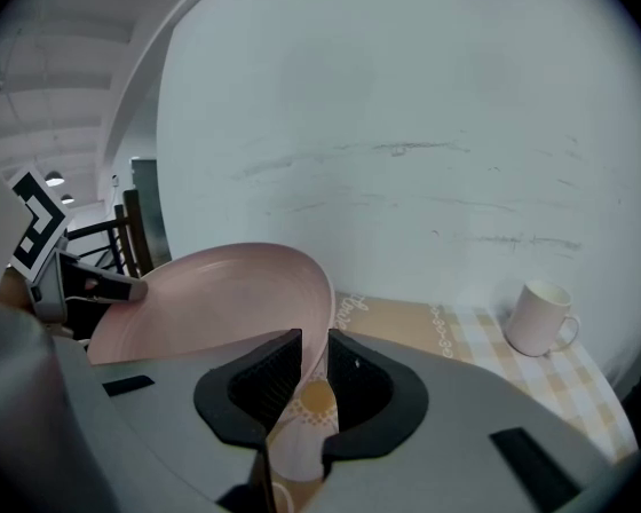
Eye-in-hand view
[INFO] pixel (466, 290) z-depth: 268 mm
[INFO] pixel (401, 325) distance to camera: 257 mm
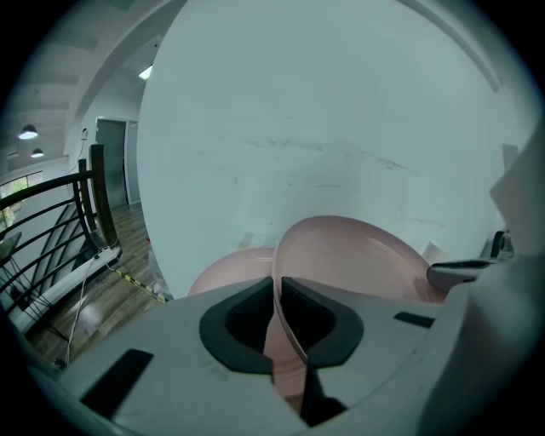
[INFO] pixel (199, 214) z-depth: 419 mm
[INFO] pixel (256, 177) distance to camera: 355 mm
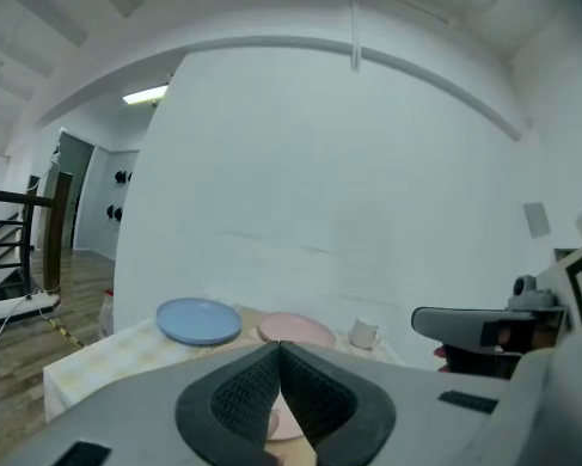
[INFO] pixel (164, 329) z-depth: 329 mm
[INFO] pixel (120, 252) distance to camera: 706 mm
